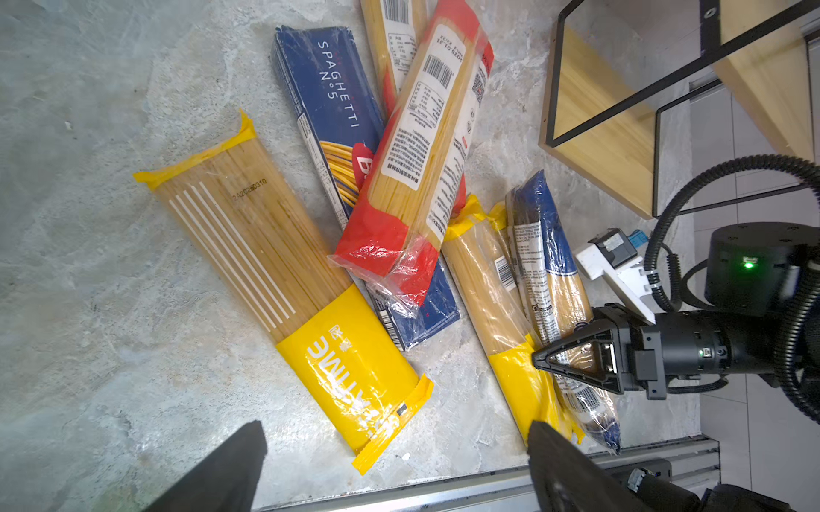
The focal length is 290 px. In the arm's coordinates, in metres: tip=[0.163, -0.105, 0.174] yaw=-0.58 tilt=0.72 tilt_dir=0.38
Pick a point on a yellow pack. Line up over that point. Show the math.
Yellow pack: at (355, 367)
Spot straight below the gripper: (317, 355)
Gap right in the image: about 0.031 m
Gap up in the image: about -0.012 m
Image right, in the arm's axes = (cos(yaw), sin(yaw)) = (cos(-0.58), sin(-0.58)) = (0.836, -0.548)
Image up, in the arm's axes = (-sin(yaw), cos(yaw)) = (0.548, 0.836)
Move = gap right * image right + gap up * image up = 0.031 * (0.836, -0.548) + (-0.012) * (0.548, 0.836) = (0.019, -0.027) m
Goal = tip + move = (0.163, -0.105) + (0.019, -0.027) = (0.182, -0.132) m
Distance to move = sqrt(0.019^2 + (-0.027)^2) = 0.033 m
Already lined up (within 0.02 m)? 0.033 >= 0.02, so no
